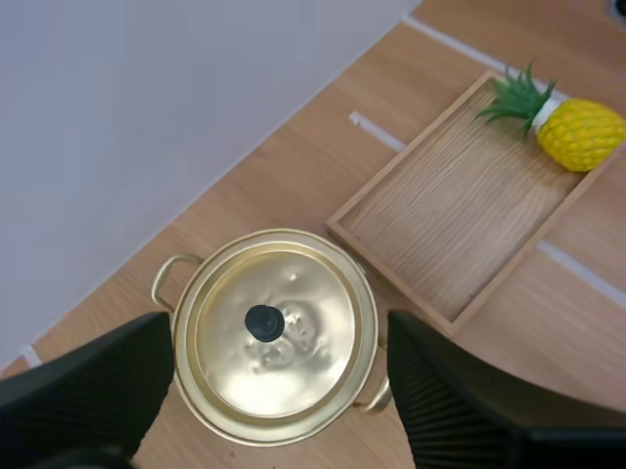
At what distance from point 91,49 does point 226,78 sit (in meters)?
0.13

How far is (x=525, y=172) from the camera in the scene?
389 mm

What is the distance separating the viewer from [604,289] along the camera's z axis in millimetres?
342

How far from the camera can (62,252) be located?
0.36m

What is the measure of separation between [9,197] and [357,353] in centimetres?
29.6

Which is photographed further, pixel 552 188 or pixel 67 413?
pixel 552 188

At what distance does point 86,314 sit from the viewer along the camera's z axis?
16.33 inches

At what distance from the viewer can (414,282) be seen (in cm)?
36.3

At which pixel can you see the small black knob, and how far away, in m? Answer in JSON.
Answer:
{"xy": [262, 320], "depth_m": 0.279}

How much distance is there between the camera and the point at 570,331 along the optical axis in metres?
0.33

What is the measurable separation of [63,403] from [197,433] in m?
0.32

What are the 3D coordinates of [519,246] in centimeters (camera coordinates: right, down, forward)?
(19.1, 1.3, 36.1)

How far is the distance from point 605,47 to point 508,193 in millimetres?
237

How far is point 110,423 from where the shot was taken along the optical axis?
0.283 ft

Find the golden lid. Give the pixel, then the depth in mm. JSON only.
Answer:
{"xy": [304, 342], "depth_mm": 294}

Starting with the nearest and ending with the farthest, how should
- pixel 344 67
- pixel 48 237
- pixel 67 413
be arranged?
pixel 67 413 → pixel 48 237 → pixel 344 67

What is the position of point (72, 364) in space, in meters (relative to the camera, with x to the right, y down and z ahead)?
(-0.052, 0.028, 0.078)

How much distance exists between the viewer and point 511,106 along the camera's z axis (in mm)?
378

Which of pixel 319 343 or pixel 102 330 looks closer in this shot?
pixel 319 343
